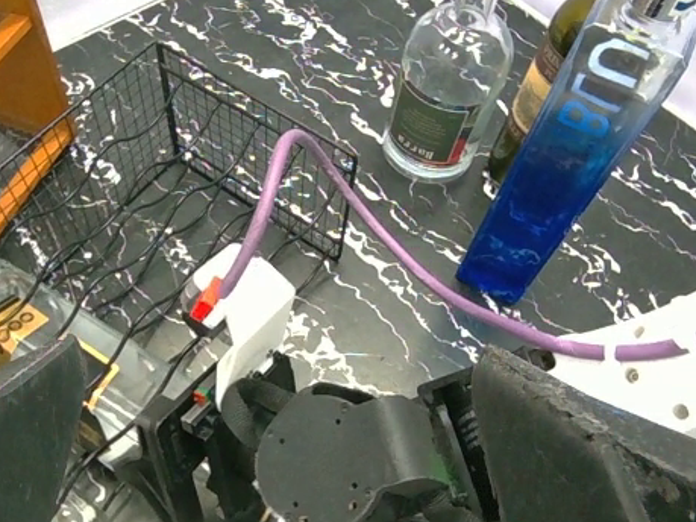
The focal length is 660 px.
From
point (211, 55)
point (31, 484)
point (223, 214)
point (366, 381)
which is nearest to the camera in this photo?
point (31, 484)

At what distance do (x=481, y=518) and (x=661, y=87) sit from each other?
0.263 metres

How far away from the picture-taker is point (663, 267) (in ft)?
2.129

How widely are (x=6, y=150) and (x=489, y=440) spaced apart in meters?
0.627

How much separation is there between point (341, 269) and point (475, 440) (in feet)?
0.985

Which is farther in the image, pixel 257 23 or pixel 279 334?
pixel 257 23

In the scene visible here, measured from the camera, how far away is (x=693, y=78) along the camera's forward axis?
779 millimetres

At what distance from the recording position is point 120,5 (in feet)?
2.436

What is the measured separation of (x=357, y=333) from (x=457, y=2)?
0.923 ft

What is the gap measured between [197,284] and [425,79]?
321mm

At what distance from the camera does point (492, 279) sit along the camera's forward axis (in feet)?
1.941

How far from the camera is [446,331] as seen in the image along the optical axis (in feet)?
1.911

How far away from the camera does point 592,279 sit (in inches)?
24.85

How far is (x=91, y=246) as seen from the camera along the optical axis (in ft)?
1.904

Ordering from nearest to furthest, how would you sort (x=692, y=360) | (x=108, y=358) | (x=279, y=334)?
(x=692, y=360)
(x=279, y=334)
(x=108, y=358)

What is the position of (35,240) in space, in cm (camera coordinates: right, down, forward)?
(-28.7, -1.9, 57.7)

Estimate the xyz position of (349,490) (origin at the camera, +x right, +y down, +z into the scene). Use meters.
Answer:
(0.000, 0.092, 0.263)

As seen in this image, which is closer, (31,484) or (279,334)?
(31,484)

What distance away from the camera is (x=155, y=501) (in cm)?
39.5

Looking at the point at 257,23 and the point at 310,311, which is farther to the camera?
the point at 257,23

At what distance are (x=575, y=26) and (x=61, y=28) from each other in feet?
1.757

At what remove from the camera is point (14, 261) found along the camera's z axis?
1.847ft

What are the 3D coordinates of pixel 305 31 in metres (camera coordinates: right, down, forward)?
(-0.051, -0.267, 0.765)
